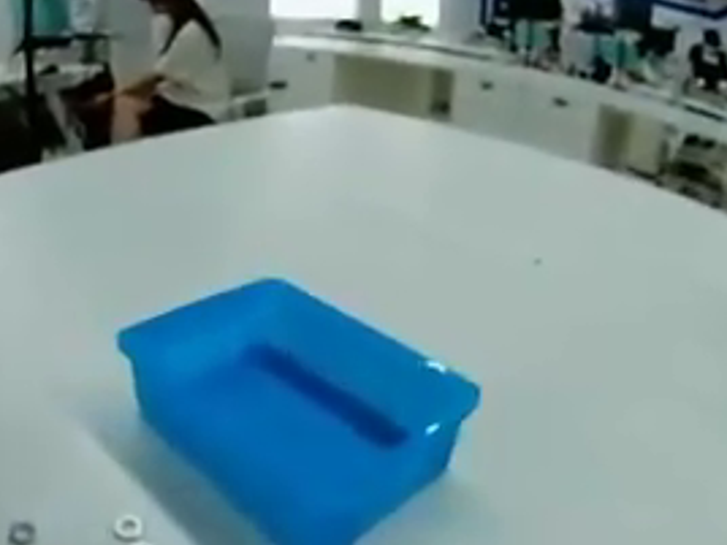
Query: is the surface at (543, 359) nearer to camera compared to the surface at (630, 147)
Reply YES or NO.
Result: YES
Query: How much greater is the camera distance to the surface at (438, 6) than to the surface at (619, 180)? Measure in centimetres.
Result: 516
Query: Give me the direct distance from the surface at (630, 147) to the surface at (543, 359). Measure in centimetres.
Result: 342
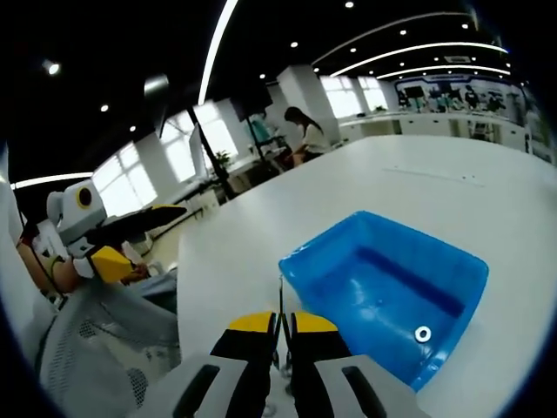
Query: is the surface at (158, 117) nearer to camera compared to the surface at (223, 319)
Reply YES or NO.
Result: NO
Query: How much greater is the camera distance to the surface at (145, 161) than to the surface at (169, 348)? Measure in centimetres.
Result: 297
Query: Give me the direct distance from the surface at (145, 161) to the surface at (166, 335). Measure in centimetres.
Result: 440
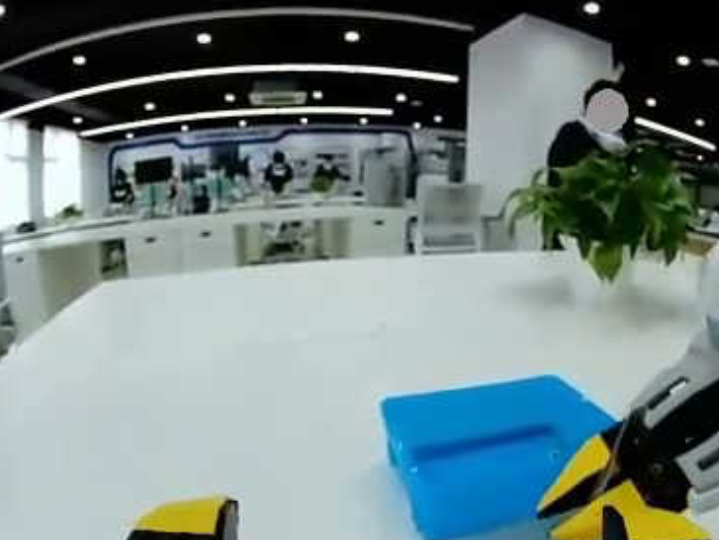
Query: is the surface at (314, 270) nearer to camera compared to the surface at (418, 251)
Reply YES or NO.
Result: YES
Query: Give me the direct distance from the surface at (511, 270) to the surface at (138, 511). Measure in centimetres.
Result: 98
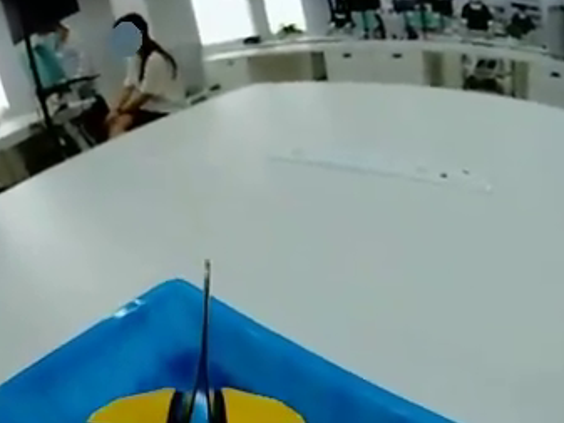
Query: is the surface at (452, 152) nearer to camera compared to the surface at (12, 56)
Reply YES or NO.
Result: YES
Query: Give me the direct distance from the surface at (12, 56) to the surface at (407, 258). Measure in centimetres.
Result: 454
